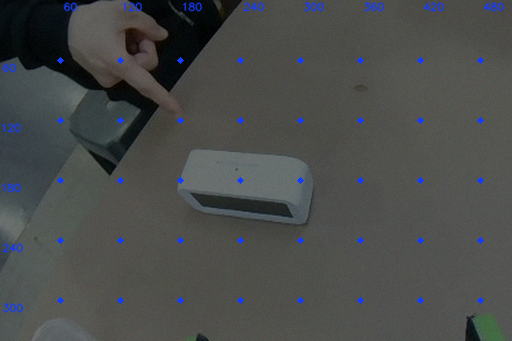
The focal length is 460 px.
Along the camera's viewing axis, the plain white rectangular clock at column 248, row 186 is 17.7 inches out.
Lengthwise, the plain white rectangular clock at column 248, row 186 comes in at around 5.5 inches.
